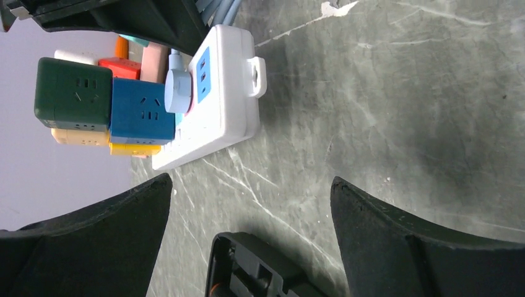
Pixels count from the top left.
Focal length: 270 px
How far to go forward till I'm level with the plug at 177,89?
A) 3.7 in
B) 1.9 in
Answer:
A) 3.7 in
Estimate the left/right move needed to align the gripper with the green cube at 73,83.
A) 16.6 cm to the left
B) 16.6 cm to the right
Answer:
A) 16.6 cm to the left
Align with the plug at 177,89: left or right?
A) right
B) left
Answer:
B) left
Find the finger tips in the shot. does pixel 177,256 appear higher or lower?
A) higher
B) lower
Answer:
B) lower
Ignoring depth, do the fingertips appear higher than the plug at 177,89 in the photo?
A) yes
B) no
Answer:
B) no
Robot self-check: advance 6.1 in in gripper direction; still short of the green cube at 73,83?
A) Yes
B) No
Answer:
B) No
